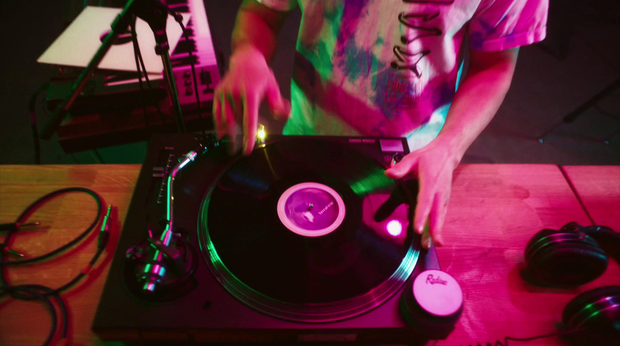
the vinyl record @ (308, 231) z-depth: 536 millimetres.
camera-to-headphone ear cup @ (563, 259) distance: 504 millimetres.
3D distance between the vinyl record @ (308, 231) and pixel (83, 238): 328 millimetres.
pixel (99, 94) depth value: 765 millimetres.
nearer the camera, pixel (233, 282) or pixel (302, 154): Pixel (233, 282).
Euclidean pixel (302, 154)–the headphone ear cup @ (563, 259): 380 millimetres.
